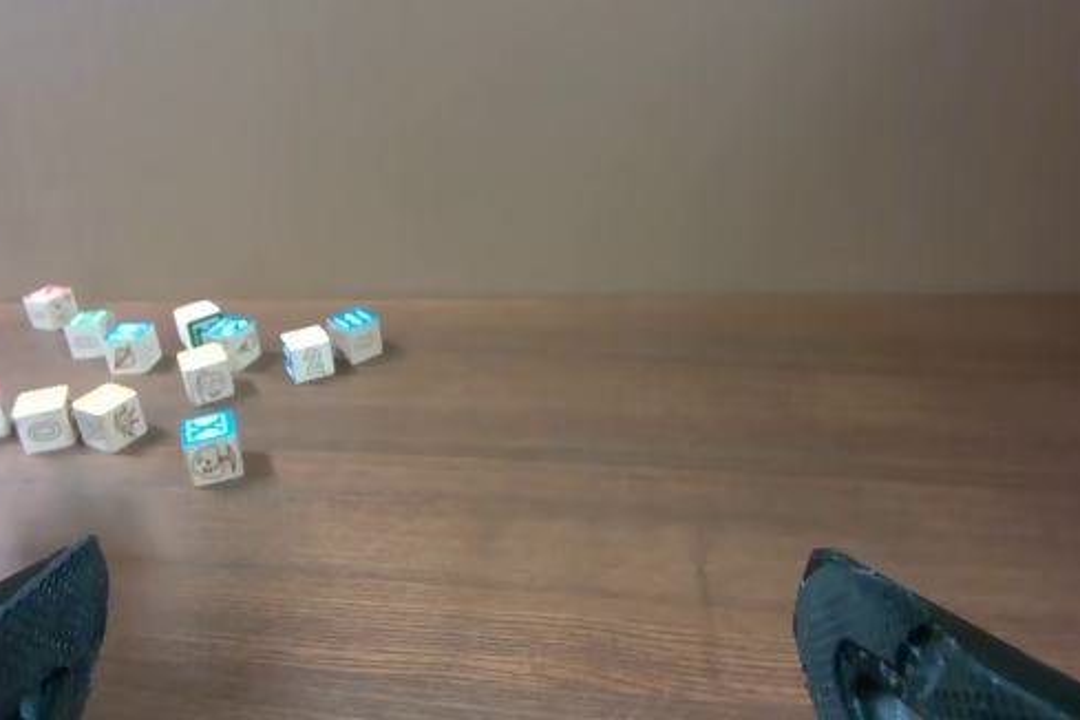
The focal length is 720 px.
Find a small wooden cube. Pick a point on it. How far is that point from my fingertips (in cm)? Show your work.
Where the fingertips would meet: at (451, 583), depth ≈ 9.5 cm
Small wooden cube: at (40, 409), depth ≈ 44.8 cm
Ahead = object depth - fingertip depth = 44.8 - 9.5 = 35.3 cm
Right of the fingertips ≈ -25.9 cm
Down from the fingertips ≈ 2.2 cm
Distance = sqrt(ahead^2 + right^2 + down^2) = sqrt(35.3^2 + (-25.9)^2 + 2.2^2) = 43.8 cm
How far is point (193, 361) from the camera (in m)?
0.502
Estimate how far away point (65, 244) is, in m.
0.677
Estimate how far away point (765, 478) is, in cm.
39.5
